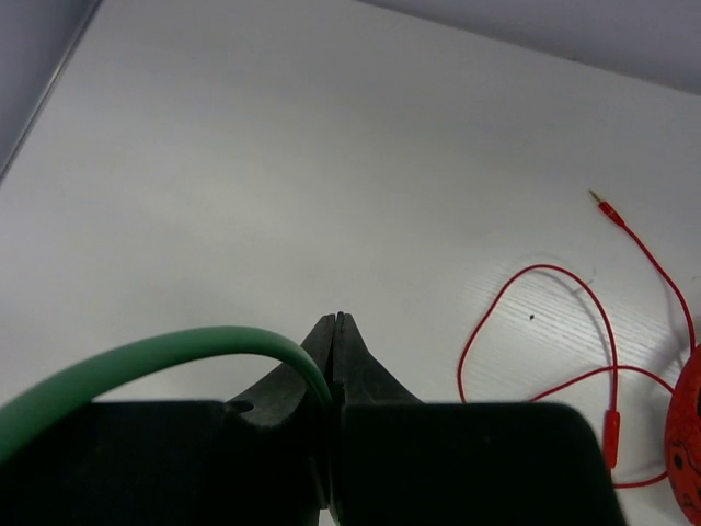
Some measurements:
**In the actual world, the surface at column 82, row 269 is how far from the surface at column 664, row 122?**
The estimated distance from the surface at column 664, row 122 to the surface at column 82, row 269 is 58.9cm.

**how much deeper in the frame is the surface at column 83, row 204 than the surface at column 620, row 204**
The depth of the surface at column 83, row 204 minus the depth of the surface at column 620, row 204 comes out to 14.3cm.

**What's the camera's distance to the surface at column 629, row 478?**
From the lens, the surface at column 629, row 478 is about 31.9cm away.

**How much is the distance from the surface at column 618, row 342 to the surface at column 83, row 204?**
Taking depth into account, the surface at column 618, row 342 and the surface at column 83, row 204 are 56.1cm apart.

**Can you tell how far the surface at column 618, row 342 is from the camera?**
Looking through the camera, the surface at column 618, row 342 is about 33.8cm away.

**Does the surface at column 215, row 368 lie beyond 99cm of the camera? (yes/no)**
no

